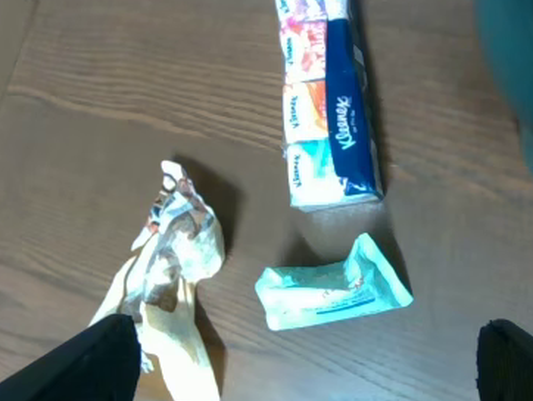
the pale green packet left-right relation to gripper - right
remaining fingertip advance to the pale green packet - 22.6 centimetres
